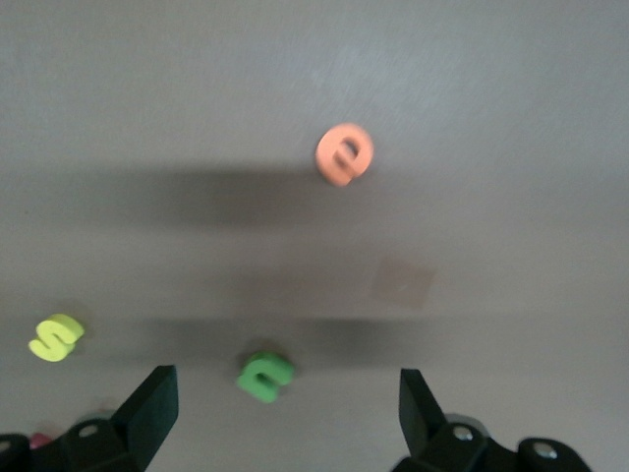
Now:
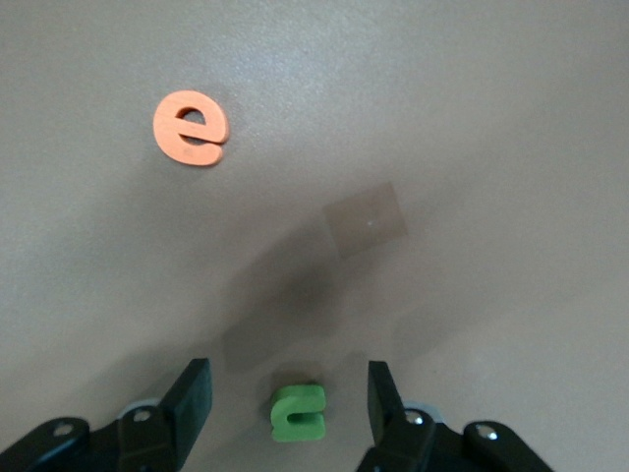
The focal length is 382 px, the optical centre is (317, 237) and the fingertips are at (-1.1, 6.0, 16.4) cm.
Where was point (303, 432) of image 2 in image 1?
[259, 390]
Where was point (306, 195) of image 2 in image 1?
[379, 241]
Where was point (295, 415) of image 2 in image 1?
[263, 376]
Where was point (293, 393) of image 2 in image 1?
[272, 360]
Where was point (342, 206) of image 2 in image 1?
[395, 265]
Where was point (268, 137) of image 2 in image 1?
[386, 190]
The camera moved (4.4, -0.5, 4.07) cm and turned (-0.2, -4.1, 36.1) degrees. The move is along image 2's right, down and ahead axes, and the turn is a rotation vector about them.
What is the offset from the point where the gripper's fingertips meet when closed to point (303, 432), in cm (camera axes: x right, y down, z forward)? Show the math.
Same point in image 1: (259, 390)
Lens distortion: small
With the camera's turn undone = (259, 390) rotated by (0.2, 4.1, -36.1) degrees = (385, 385)
Parallax in x = 385 - 303 = 82 px
Pixels from centre = 385 - 317 = 68 px
Depth = (focal length * move right - pixels from centre * move ahead) / parallax = (382 * 4.4 - 68 * 4.07) / 82 = (1680.8 - 276.76) / 82 = 1404.04 / 82 = 17.1 cm
Right of the camera = (x - centre x) * depth / focal length = (303 - 317) * 17.1 / 382 = -0.6 cm
Down from the camera = (y - centre y) * depth / focal length = (432 - 237) * 17.1 / 382 = 8.7 cm
From the fingertips = (right, down, depth) - fingertips = (-0.6, 8.7, 17.1) - (-1.1, 6.0, 16.4) = (0.5, 2.7, 0.7) cm
Between the fingers? no
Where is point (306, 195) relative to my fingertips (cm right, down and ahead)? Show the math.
Same point in image 1: (379, 241)
Lens distortion: small
With the camera's turn undone = (379, 241) rotated by (0.2, 4.1, -36.1) degrees = (396, 194)
Parallax in x = 396 - 306 = 90 px
Pixels from centre = 396 - 317 = 79 px
Depth = (focal length * move right - pixels from centre * move ahead) / parallax = (382 * 4.4 - 79 * 4.07) / 90 = (1680.8 - 321.53) / 90 = 1359.27 / 90 = 15.1 cm
Right of the camera = (x - centre x) * depth / focal length = (306 - 317) * 15.1 / 382 = -0.4 cm
Down from the camera = (y - centre y) * depth / focal length = (195 - 237) * 15.1 / 382 = -1.7 cm
From the fingertips = (right, down, depth) - fingertips = (-0.4, -1.7, 15.1) - (-1.1, 6.0, 16.4) = (0.7, -7.7, -1.3) cm
Between the fingers? no
